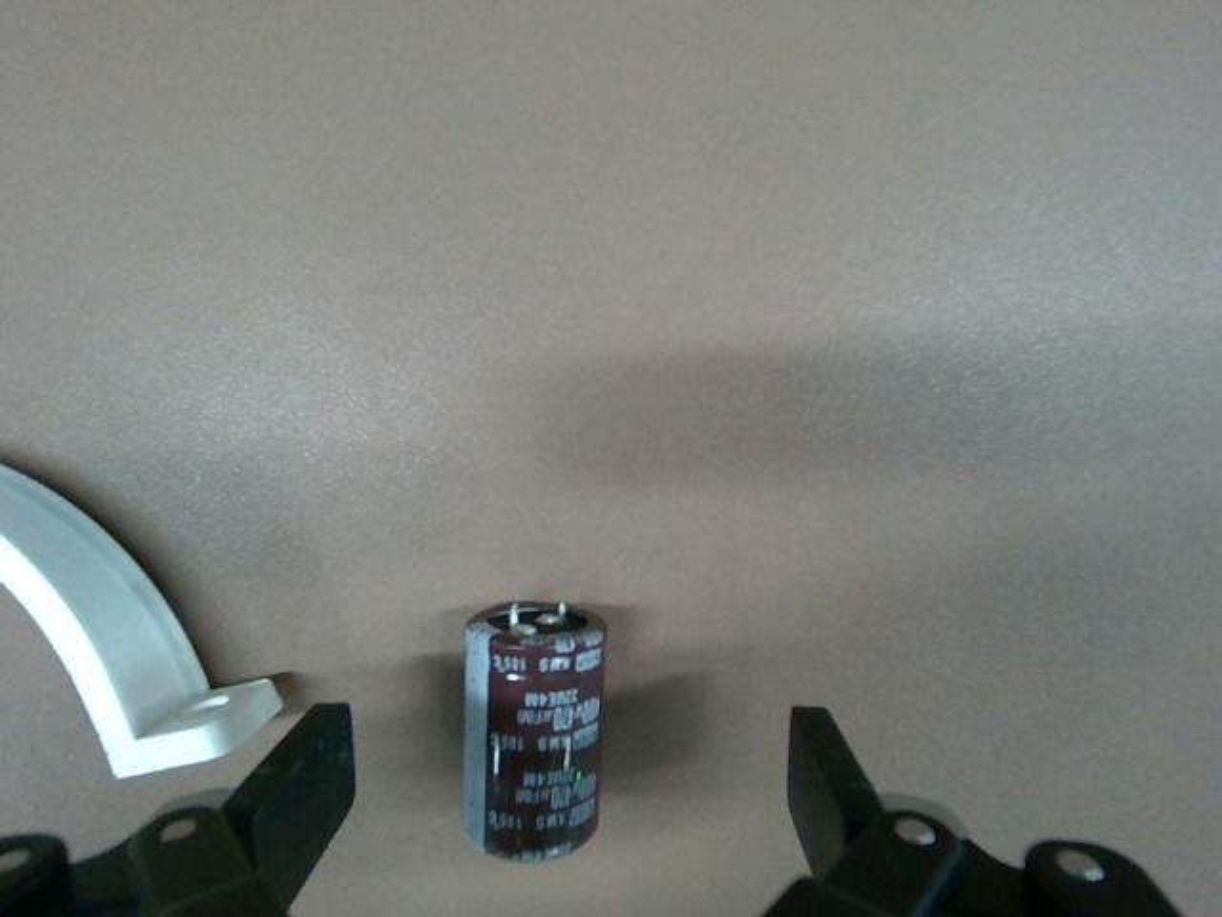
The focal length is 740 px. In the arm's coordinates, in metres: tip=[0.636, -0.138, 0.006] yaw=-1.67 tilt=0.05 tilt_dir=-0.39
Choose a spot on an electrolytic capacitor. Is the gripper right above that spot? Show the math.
Electrolytic capacitor: pixel (535, 732)
Where the gripper would land: (570, 746)
Offset right in the picture ≈ -0.006 m
Offset up in the picture ≈ 0.009 m
Picture right, in the arm's axes = (cos(yaw), sin(yaw)) = (cos(-1.67), sin(-1.67)) = (-0.099, -0.995)
Picture up, in the arm's axes = (-sin(yaw), cos(yaw)) = (0.995, -0.099)
Move = offset right * picture right + offset up * picture up = -0.006 * (-0.099, -0.995) + 0.009 * (0.995, -0.099) = (0.010, 0.005) m
Goal = tip + move = (0.636, -0.138) + (0.010, 0.005) = (0.646, -0.133) m
Distance to move = sqrt(0.010^2 + 0.005^2) = 0.011 m
Lined up (within 0.02 m)? 0.011 < 0.02, so yes
